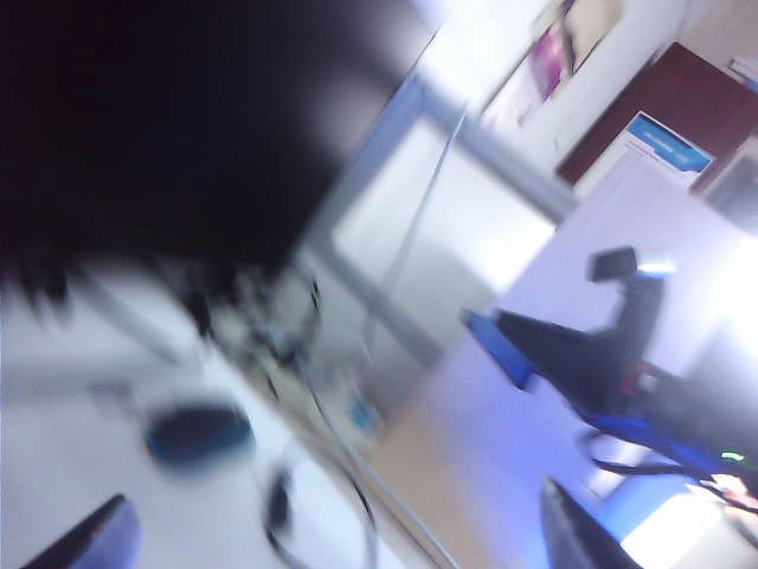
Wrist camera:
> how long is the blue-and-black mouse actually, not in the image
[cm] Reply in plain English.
At its longest, the blue-and-black mouse measures roughly 8.2 centimeters.
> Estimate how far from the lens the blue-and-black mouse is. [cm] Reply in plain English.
The blue-and-black mouse sits 43.8 centimeters from the camera.
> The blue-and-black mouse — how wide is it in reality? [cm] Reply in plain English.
A grasp on the blue-and-black mouse requires a jaw opening of about 4.8 centimeters.
